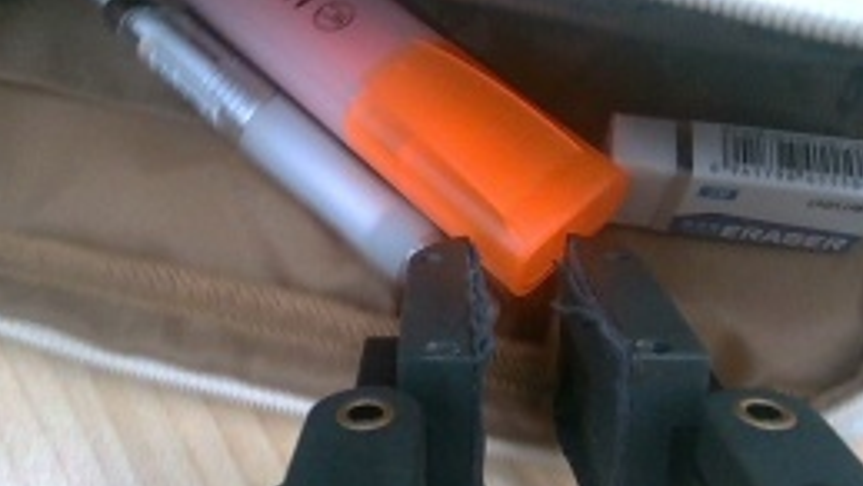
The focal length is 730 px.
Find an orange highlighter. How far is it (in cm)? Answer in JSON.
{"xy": [511, 184], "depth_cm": 9.2}
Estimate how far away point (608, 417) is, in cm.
7.5
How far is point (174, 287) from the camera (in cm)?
12.4
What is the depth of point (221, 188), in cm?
13.3
